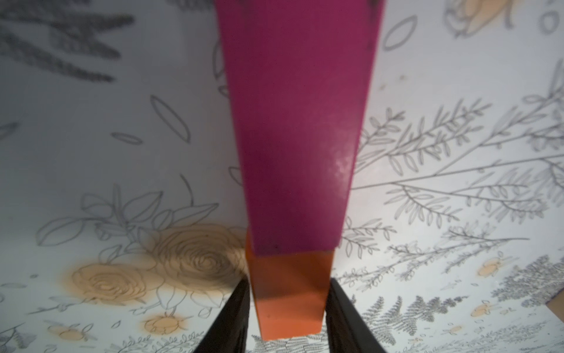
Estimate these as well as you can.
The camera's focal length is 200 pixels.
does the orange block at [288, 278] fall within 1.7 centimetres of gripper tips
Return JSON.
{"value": false}
